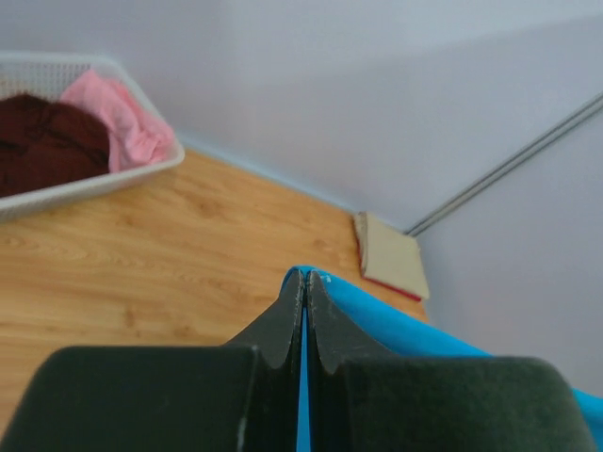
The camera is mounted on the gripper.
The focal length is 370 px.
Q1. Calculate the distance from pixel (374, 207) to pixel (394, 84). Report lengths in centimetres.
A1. 42.5 cm.

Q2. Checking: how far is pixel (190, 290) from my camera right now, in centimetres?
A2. 66.0 cm.

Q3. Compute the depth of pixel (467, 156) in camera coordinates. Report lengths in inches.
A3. 39.5 in.

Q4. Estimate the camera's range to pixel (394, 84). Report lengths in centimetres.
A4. 80.0 cm.

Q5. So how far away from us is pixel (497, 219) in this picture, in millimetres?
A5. 1027 mm.

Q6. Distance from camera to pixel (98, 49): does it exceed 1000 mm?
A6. Nope.

